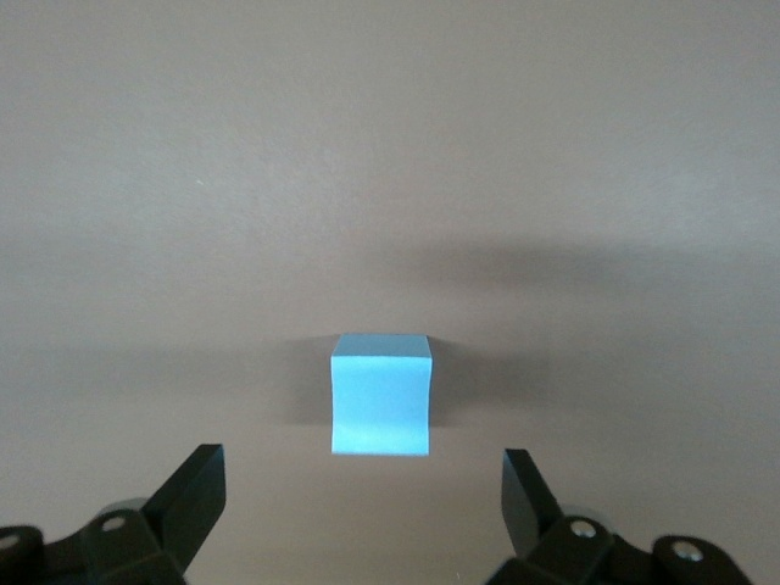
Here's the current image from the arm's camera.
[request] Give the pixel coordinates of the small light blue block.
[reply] (382,393)
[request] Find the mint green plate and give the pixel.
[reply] Not found
